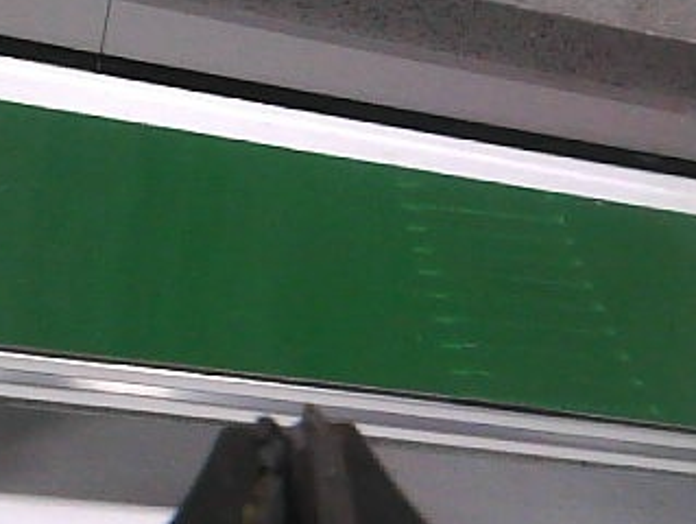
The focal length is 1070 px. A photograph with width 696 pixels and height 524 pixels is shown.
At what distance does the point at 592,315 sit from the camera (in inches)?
17.58

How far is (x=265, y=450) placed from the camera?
0.366ft

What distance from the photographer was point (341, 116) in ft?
2.227

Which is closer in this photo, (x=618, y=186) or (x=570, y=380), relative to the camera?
(x=570, y=380)

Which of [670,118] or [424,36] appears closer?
[424,36]

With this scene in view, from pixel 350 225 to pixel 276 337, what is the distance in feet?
0.273

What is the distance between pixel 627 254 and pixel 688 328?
0.155 ft

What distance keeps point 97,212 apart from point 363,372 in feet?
0.398

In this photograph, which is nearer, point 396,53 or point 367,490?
point 367,490

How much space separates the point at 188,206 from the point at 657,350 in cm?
19.7

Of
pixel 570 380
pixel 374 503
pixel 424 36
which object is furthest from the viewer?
pixel 424 36

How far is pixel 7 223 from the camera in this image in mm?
390

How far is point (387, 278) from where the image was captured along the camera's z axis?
1.407 feet

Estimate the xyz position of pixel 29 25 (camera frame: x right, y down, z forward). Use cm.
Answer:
(-18.5, -13.8, 61.3)

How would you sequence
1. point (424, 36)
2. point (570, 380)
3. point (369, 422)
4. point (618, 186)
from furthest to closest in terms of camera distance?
point (618, 186)
point (424, 36)
point (570, 380)
point (369, 422)

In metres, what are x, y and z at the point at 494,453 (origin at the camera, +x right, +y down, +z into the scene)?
(0.054, 0.071, 0.403)

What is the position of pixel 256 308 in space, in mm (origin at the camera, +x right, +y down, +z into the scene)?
(-34, 17, 392)

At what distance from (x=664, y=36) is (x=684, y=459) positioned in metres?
0.320

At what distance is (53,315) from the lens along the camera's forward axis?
360 millimetres

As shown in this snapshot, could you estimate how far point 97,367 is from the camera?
350 millimetres

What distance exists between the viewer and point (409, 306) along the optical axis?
41.8cm

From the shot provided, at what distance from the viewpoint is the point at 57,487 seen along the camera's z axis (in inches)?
15.45

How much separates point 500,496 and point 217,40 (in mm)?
323
